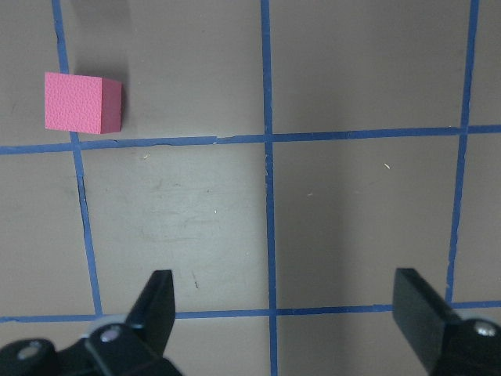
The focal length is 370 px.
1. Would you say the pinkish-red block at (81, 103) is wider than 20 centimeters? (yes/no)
no
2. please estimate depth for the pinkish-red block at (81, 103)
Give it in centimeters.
about 38.4 centimeters
